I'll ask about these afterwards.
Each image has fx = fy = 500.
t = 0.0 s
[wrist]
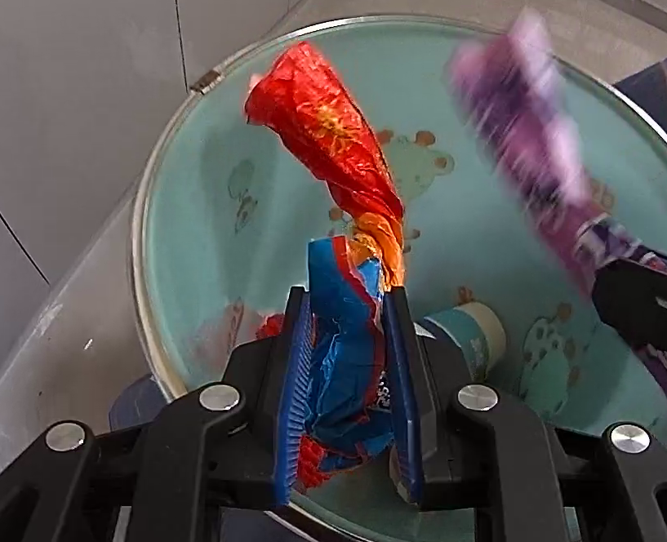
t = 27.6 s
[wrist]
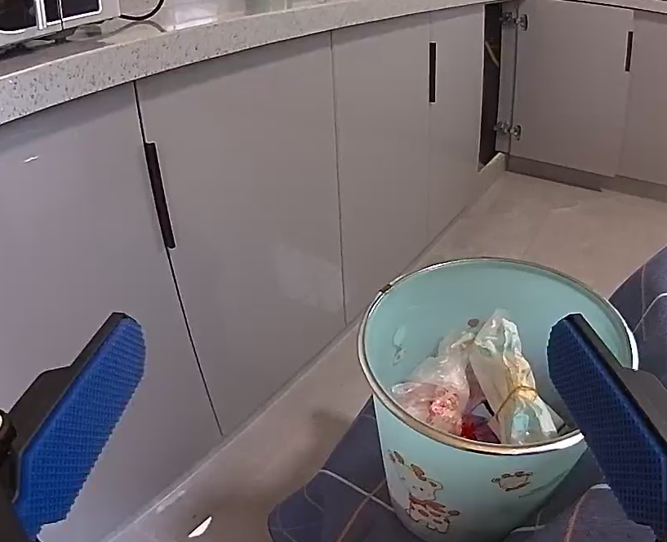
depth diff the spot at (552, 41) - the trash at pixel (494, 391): 117.1 cm
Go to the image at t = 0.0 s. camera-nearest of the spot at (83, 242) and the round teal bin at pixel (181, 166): The round teal bin at pixel (181, 166)
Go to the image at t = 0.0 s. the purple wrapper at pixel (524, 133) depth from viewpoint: 16.0 cm
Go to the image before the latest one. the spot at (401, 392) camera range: 9.0 cm
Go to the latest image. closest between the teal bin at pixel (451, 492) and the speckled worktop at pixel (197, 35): The teal bin
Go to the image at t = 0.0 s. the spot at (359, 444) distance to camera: 12.0 cm
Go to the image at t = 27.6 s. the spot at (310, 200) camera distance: 89.5 cm
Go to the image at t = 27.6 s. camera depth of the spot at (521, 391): 40.8 cm
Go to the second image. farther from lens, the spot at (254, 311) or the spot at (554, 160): The spot at (554, 160)
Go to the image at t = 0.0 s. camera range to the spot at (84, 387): 65.6 cm
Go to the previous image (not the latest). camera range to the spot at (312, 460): 11.7 cm
